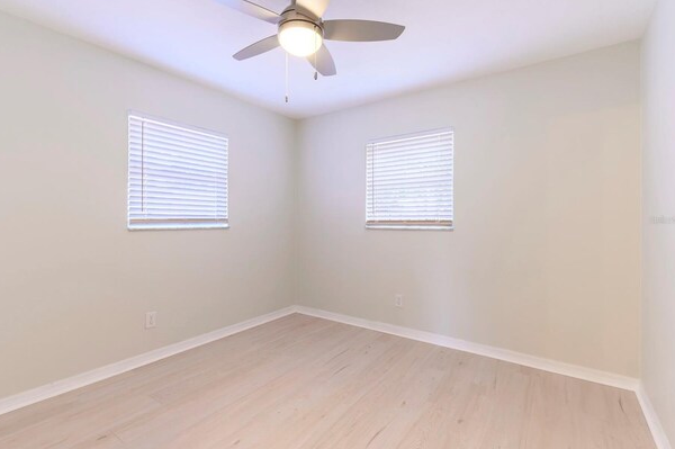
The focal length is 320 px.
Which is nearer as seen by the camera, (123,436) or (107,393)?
(123,436)

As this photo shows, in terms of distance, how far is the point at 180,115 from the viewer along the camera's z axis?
2.85m

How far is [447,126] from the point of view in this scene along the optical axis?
303 centimetres

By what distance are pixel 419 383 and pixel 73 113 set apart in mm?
3119

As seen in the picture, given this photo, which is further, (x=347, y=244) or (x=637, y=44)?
(x=347, y=244)

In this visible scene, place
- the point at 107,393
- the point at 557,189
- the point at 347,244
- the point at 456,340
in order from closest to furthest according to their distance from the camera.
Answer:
the point at 107,393 < the point at 557,189 < the point at 456,340 < the point at 347,244

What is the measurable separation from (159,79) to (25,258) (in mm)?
1669

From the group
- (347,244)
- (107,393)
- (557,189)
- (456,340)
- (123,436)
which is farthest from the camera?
(347,244)

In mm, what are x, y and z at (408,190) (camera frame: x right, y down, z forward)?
(724, -347, 3292)

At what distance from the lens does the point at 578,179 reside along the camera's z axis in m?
2.46

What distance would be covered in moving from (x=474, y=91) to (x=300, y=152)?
6.85 feet

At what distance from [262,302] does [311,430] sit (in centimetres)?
202

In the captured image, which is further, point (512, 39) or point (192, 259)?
point (192, 259)

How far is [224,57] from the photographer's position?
2.48m

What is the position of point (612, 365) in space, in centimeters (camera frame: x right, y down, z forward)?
(196, 100, 237)

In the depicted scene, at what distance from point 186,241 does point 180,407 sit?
1415 mm

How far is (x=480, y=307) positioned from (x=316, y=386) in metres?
1.59

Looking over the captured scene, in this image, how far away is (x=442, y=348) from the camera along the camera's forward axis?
9.84 ft

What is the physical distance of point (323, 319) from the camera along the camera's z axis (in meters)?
3.83

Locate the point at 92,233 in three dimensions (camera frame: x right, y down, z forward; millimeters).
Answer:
(-1794, 64, 2312)

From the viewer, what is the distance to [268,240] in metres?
3.77

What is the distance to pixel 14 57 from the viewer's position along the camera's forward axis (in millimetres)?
1945

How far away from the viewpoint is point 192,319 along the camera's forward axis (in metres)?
2.99
